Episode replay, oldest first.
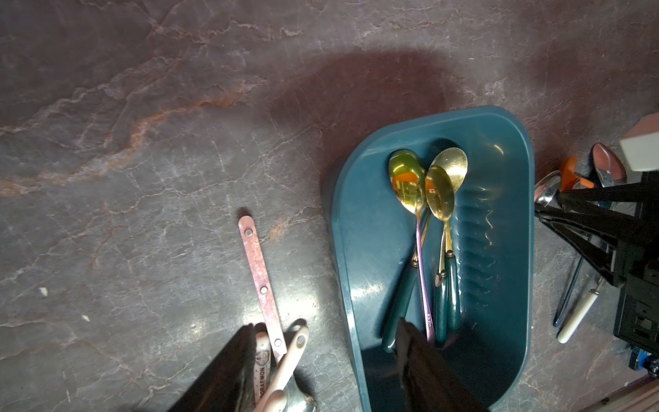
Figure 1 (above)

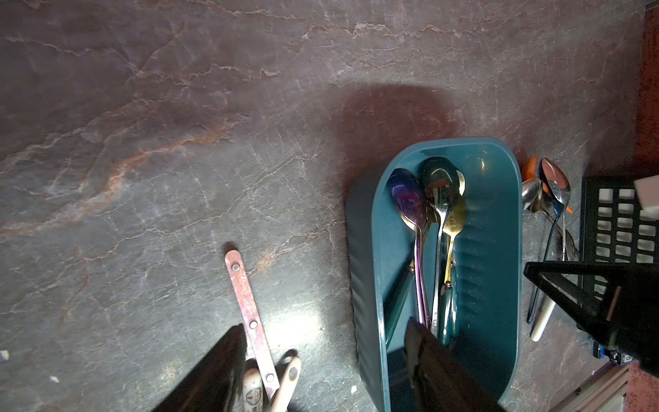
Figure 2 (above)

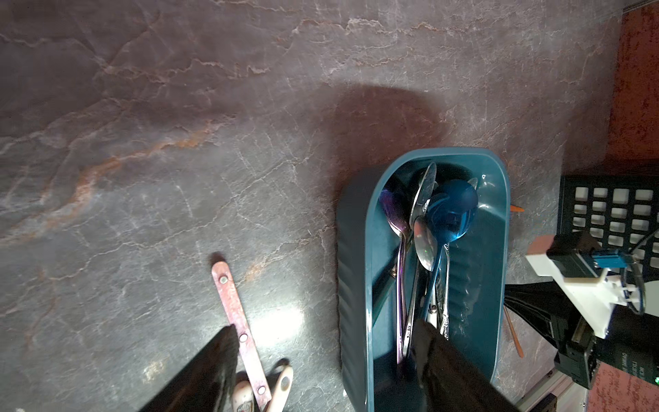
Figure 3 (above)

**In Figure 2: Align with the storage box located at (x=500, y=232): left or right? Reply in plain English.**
Going by the photo, right.

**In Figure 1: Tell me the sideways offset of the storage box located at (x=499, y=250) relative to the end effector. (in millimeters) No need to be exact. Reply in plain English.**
About 161 mm to the right, I think.

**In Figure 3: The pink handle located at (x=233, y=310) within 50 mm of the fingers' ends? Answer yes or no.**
No.

